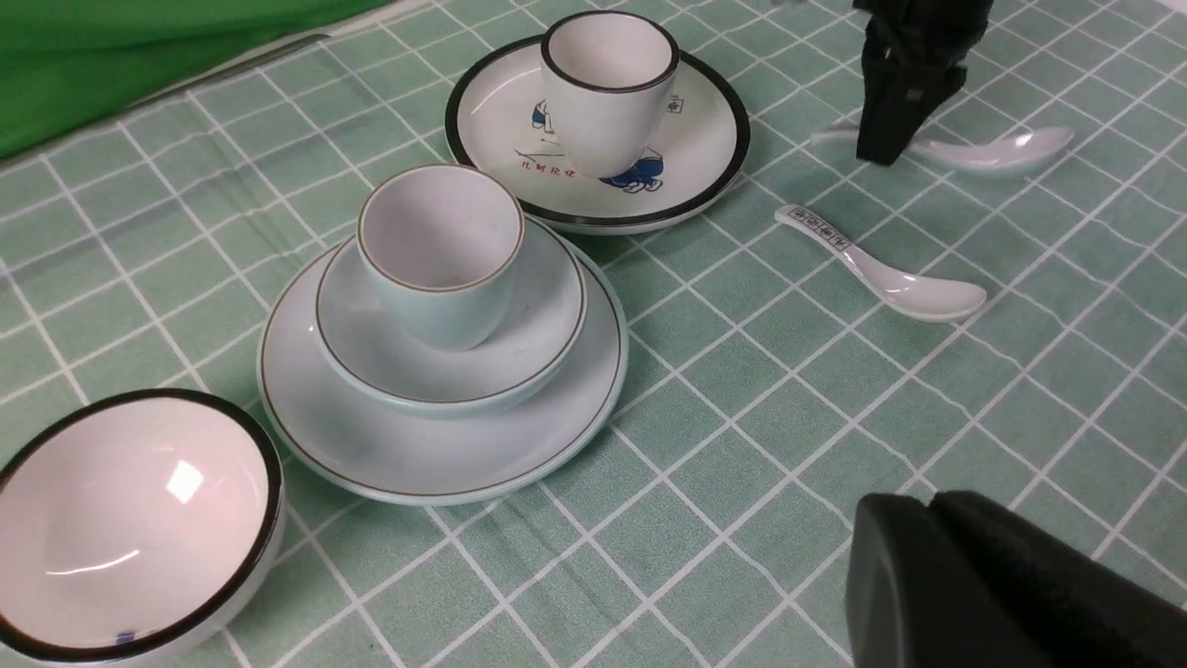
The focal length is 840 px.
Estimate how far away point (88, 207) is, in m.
0.483
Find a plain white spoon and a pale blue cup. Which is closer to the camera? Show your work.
Plain white spoon: pixel (933, 300), depth ≈ 45.7 cm
Pale blue cup: pixel (442, 214), depth ≈ 39.7 cm
Comparison: 39.7 < 45.7
Answer: pale blue cup
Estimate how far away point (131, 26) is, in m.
0.516
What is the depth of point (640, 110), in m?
0.461
